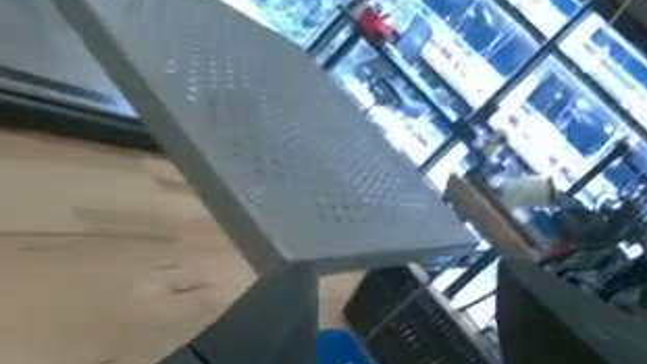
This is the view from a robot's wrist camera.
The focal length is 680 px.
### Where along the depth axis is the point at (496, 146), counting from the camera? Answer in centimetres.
Its depth is about 372.1 cm.

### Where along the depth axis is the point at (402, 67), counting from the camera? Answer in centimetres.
Its depth is about 388.6 cm.

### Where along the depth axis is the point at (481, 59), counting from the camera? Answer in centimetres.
Its depth is about 372.6 cm.

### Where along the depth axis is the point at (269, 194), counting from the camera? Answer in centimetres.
Its depth is about 25.4 cm.

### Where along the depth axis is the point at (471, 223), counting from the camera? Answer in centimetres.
Its depth is about 210.4 cm.

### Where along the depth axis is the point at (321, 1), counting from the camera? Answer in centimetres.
Its depth is about 402.4 cm.

